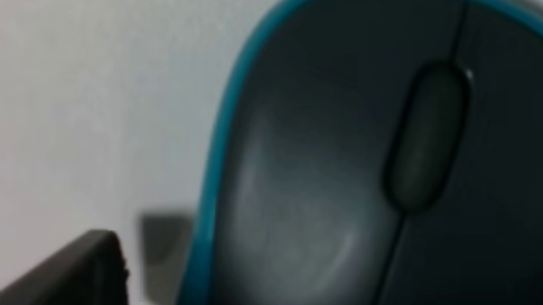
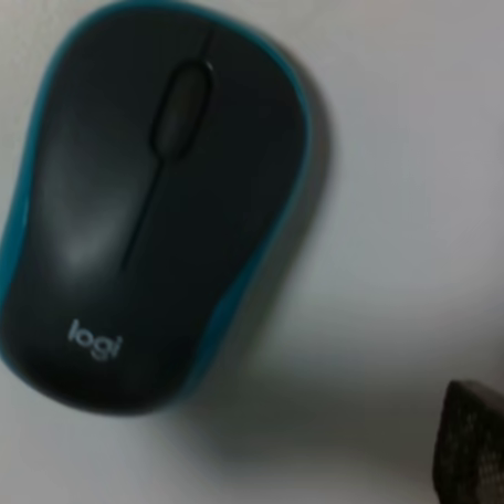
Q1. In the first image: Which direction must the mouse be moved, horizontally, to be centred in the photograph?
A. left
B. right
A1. A

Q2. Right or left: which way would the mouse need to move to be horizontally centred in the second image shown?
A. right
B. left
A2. A

